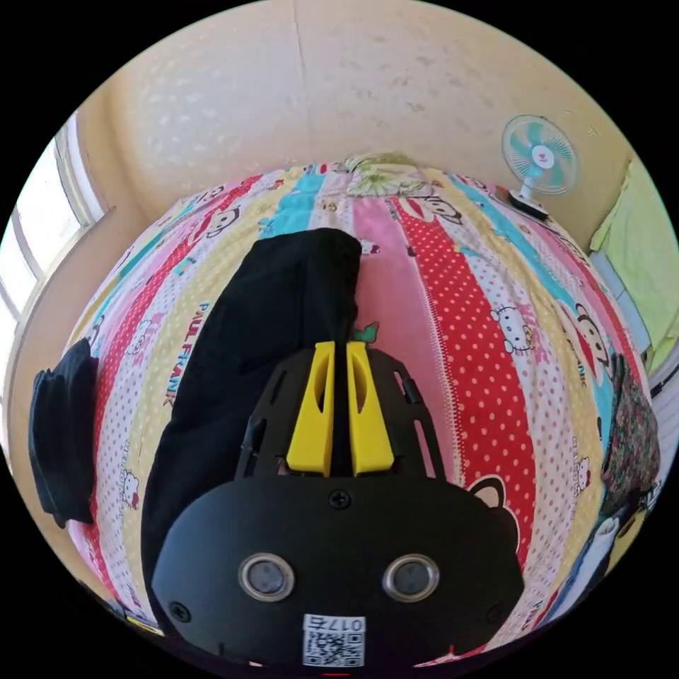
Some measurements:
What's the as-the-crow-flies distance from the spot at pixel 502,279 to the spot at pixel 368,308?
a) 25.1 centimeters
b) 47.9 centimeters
a)

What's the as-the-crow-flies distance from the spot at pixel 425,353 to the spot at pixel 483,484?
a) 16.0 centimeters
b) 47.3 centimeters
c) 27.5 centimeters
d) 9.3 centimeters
a)

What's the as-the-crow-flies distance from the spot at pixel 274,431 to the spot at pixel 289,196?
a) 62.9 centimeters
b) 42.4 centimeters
a)

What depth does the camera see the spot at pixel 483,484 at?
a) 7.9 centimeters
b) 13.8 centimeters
b)

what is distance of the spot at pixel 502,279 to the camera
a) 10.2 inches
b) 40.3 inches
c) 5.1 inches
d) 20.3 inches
a)

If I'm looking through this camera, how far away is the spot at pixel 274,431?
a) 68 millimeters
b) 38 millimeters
a)

